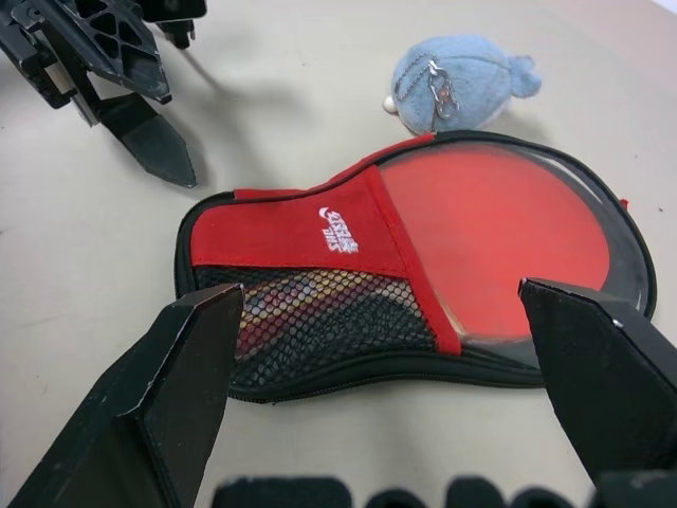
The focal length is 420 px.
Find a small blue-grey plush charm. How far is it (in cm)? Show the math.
Location: (455, 82)
Opposite edges: (392, 89), (537, 74)
Apparent size = sqrt((537 - 392)**2 + (89 - 74)**2) = 146 px
Physical size ~ 8.7 cm
Depth = focal length * physical size / apparent size = 420 * 8.7 / 146 = 25.0 cm
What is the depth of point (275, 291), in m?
0.172
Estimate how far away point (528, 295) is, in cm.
9.9
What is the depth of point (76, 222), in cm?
23.2
